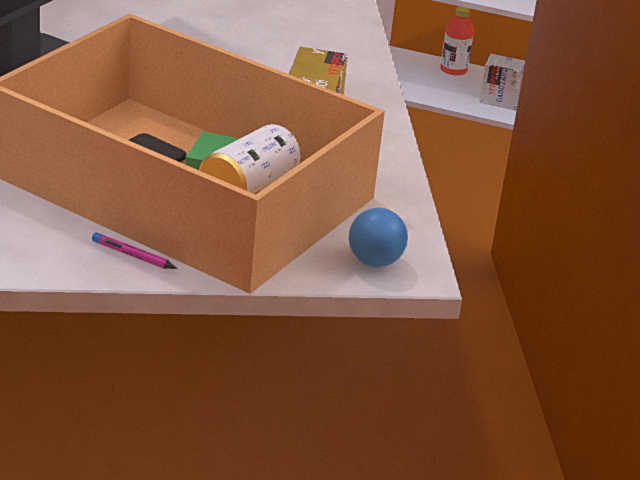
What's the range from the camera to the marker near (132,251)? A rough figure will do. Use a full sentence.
The distance from the camera to the marker near (132,251) comes out to 6 feet.
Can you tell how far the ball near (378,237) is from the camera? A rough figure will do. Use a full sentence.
The distance from the camera to the ball near (378,237) comes out to 5 feet.
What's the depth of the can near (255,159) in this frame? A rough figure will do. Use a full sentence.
From where the picture was taken, the can near (255,159) is about 6 feet away.
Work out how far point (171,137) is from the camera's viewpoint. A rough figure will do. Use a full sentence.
Relative to the camera, point (171,137) sits at a depth of 6 feet.
